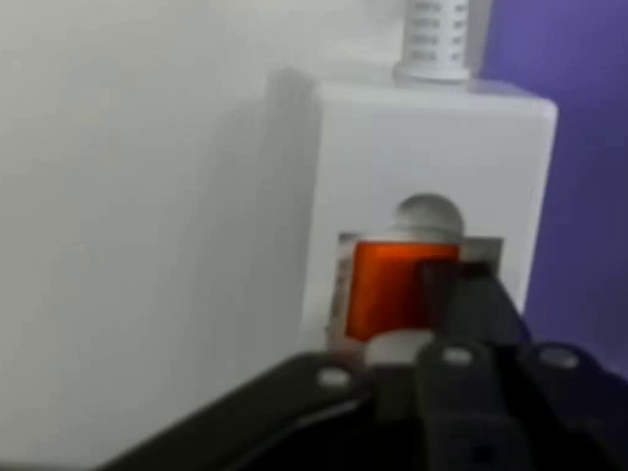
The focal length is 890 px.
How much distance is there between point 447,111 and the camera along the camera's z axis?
15.7 centimetres

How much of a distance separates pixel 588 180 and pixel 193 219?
9.2 cm

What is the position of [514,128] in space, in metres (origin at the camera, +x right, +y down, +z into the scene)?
(0.036, -0.019, 0.159)

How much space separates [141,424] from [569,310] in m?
0.11

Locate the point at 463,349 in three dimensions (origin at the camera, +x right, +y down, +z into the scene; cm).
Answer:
(2.2, 1.7, 13.1)

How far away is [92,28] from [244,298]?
0.07m

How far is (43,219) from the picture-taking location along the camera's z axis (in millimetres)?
220

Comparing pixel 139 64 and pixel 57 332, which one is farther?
pixel 57 332

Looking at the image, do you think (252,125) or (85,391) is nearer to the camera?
(252,125)

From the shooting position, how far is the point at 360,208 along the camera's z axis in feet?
0.53

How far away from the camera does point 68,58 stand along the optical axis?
207 millimetres

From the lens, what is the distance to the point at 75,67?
0.681ft

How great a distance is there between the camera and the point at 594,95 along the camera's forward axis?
0.20 meters

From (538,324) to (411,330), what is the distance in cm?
6.1

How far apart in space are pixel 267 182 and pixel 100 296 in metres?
0.05

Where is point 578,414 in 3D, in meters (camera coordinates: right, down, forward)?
(0.033, 0.022, 0.111)

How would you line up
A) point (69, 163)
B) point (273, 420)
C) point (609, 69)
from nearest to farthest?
point (273, 420), point (609, 69), point (69, 163)

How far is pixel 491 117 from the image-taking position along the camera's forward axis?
158 mm

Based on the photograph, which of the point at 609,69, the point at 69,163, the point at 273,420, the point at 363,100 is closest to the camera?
the point at 273,420

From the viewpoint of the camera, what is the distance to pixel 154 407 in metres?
0.23

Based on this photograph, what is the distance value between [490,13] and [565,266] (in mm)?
61

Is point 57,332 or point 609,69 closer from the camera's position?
point 609,69

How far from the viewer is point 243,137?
207 millimetres
